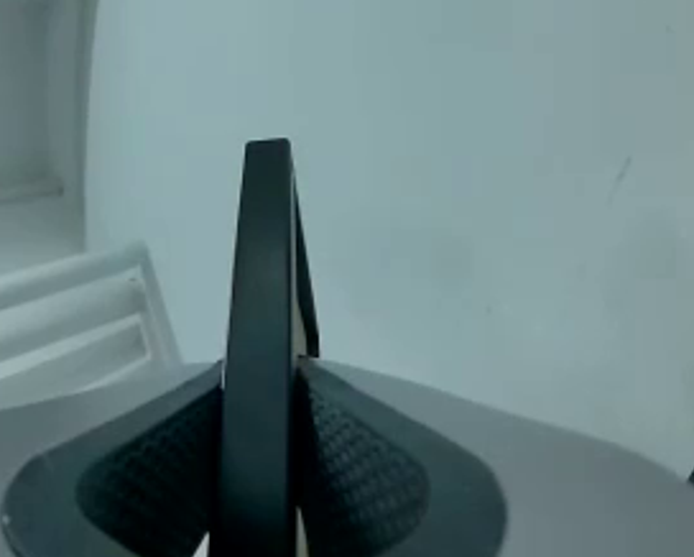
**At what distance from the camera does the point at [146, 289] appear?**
Close to 1.267 meters.

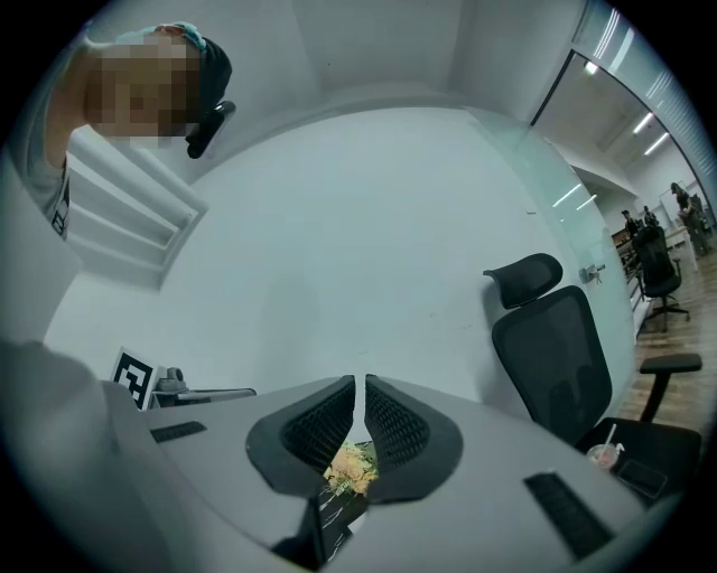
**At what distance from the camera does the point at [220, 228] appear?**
Close to 0.762 meters.

